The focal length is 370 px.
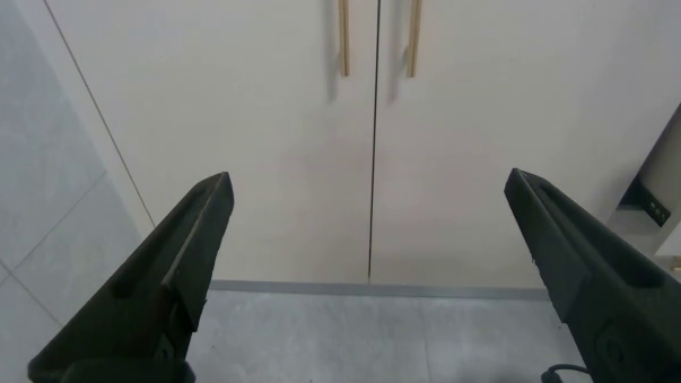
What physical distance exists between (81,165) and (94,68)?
14.6 cm

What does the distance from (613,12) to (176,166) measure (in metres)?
0.631

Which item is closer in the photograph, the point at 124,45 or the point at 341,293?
the point at 124,45

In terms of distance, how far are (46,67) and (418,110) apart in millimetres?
494

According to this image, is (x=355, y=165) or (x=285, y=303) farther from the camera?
(x=285, y=303)

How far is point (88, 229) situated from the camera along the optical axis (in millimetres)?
564

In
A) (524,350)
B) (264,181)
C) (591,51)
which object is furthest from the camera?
(524,350)

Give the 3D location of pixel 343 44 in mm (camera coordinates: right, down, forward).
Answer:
(3, -181, 458)

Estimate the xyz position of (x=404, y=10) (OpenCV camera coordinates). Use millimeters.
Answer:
(75, -214, 437)

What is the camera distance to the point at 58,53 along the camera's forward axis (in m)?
0.476

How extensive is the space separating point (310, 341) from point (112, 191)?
494 millimetres

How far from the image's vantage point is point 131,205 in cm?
64.5

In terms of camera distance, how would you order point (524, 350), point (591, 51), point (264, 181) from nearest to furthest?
point (591, 51) < point (264, 181) < point (524, 350)

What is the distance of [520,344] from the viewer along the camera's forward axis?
78.0 centimetres

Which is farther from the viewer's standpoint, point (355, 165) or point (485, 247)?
point (485, 247)

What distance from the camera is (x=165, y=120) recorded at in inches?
21.18

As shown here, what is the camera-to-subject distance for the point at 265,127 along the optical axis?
1.774 ft

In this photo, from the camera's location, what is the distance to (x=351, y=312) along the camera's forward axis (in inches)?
33.63

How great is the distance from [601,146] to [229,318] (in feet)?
2.658

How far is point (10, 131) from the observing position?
0.437 m

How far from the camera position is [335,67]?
18.99 inches

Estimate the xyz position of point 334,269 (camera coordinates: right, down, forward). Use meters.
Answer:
(-0.013, 0.159, 0.749)

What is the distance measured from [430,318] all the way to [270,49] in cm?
66.5
